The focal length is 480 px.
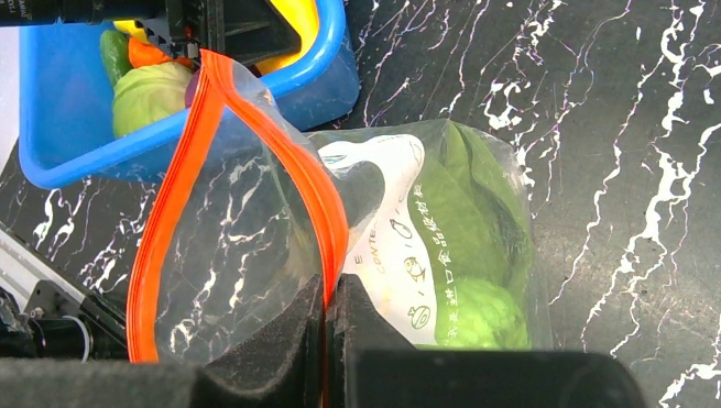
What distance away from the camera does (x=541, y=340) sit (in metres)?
0.326

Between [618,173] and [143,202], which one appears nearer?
[618,173]

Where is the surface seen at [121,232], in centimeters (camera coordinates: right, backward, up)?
(-26.1, -51.7, -3.1)

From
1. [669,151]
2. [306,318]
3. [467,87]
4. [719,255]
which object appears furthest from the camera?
[467,87]

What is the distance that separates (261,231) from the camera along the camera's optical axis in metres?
0.196

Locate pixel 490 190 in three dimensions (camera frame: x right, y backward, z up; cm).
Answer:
(8.1, -29.8, 0.8)

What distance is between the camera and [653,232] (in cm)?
33.2

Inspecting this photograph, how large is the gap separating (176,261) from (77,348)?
353 millimetres

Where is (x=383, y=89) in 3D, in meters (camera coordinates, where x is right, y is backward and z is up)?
(0.021, -0.434, 0.102)

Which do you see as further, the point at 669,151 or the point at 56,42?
the point at 56,42

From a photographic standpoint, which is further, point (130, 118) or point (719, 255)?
point (130, 118)

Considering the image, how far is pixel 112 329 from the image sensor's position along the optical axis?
0.494 metres

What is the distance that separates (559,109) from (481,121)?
2.34 inches

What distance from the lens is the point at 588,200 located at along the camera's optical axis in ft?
1.154

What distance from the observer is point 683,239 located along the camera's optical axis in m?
0.324

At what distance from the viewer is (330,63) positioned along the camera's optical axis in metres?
0.319

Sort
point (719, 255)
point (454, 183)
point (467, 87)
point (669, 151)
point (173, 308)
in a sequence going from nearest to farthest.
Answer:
point (173, 308), point (454, 183), point (719, 255), point (669, 151), point (467, 87)

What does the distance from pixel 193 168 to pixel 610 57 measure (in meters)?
0.325

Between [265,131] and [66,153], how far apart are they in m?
0.361

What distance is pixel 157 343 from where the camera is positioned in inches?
8.08

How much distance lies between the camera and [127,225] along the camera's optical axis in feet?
1.692

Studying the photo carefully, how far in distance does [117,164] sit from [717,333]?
17.56 inches

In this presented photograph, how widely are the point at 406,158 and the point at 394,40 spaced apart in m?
0.291
